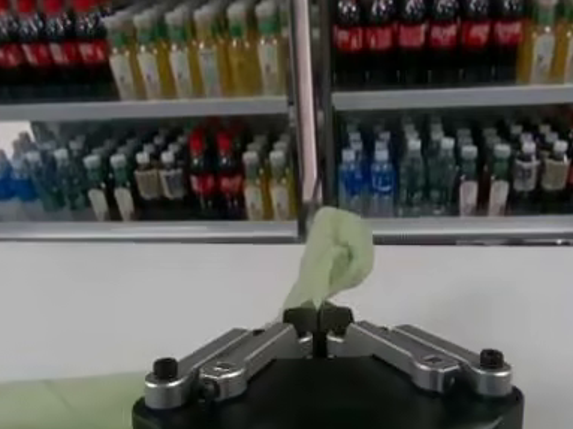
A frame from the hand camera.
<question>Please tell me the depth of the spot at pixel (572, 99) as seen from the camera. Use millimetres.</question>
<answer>1069 millimetres</answer>
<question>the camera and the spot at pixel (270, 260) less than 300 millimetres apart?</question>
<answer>no</answer>
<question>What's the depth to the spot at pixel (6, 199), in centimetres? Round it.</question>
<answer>145 centimetres</answer>
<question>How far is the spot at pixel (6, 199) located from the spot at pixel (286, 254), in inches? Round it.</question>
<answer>51 inches</answer>
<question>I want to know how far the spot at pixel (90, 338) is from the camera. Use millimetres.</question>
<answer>357 millimetres</answer>
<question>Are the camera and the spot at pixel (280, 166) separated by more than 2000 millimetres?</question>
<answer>no</answer>
